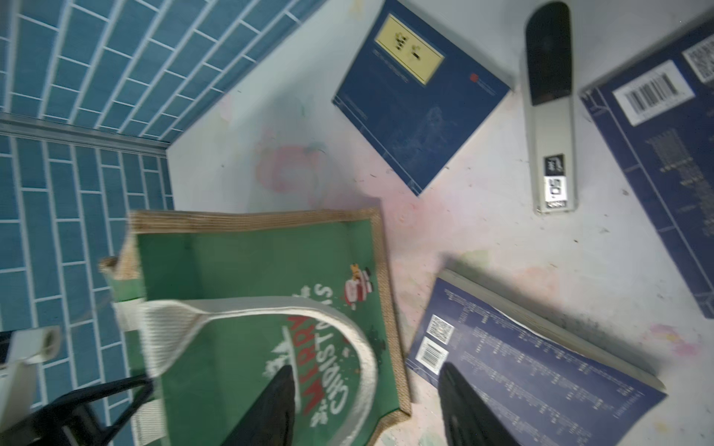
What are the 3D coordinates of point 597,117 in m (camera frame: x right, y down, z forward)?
(0.199, -0.086, 0.208)

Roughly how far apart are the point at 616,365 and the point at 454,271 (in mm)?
143

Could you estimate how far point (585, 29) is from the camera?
0.691 feet

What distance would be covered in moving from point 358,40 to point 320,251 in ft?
0.887

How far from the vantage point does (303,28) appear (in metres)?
0.385

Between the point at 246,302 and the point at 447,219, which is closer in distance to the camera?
the point at 246,302

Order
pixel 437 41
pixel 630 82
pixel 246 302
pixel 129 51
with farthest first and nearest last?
pixel 129 51 → pixel 437 41 → pixel 630 82 → pixel 246 302

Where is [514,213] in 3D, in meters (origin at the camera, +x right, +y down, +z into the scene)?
(0.154, -0.014, 0.247)

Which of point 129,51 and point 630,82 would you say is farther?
point 129,51

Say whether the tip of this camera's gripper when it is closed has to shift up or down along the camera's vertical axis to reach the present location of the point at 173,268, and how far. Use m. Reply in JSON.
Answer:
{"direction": "up", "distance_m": 0.030}

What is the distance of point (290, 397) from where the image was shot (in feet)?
0.293

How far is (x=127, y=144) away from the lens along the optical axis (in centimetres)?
63.9

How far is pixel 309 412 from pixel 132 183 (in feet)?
2.489

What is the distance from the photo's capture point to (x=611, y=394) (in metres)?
0.207

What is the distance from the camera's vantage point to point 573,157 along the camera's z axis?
19.2cm

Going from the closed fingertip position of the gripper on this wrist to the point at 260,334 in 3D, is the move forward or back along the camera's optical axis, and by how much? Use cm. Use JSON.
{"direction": "forward", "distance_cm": 7.3}

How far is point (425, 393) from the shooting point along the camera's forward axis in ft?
1.020

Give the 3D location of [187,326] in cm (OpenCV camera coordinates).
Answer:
(-9.2, 5.0, 13.6)

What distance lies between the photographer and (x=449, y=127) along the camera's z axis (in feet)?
0.876

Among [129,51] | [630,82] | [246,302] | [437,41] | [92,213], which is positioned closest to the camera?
[246,302]

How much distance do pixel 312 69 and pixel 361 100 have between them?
11.5 centimetres

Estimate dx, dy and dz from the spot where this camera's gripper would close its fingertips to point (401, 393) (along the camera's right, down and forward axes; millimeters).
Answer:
(53, 140, 218)

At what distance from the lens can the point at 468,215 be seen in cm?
27.1

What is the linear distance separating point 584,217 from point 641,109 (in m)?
0.084

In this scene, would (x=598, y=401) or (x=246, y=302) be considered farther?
(x=598, y=401)

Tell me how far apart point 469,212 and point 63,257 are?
0.800 meters

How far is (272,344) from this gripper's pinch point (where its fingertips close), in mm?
101
